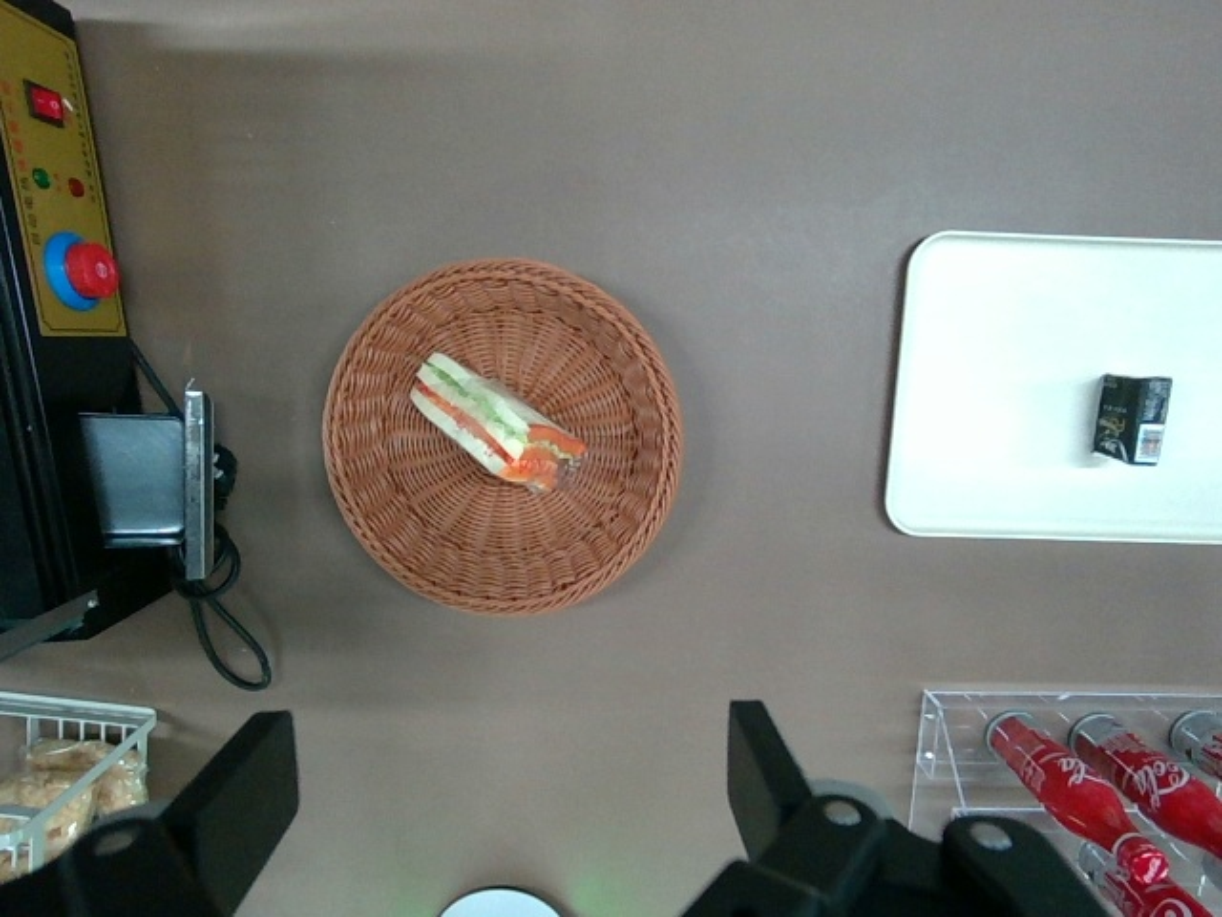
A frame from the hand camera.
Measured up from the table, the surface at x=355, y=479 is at 0.04 meters.
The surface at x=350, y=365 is 0.05 meters above the table.
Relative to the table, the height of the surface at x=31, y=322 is 0.13 meters.
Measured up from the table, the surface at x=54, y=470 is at 0.13 meters.
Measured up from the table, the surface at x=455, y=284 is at 0.05 meters.
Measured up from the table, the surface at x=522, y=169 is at 0.00 meters.
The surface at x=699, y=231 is 0.00 meters above the table.
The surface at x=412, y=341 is 0.02 meters above the table.
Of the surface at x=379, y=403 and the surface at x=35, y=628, the surface at x=35, y=628 is higher.
